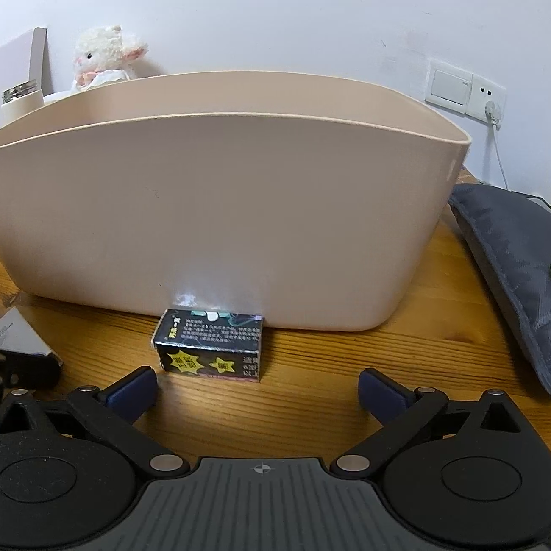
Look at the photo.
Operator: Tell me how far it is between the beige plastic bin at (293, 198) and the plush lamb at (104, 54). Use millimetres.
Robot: My estimate is 527 millimetres.
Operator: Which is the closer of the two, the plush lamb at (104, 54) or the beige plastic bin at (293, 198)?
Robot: That would be the beige plastic bin.
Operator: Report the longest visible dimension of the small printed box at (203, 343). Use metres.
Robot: Estimated 0.051 metres.
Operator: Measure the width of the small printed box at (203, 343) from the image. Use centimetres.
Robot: That'd be about 3.3 centimetres.
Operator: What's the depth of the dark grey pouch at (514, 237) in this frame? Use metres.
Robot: That's 0.184 metres.
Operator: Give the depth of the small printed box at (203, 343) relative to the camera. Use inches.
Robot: It's about 5.6 inches away.
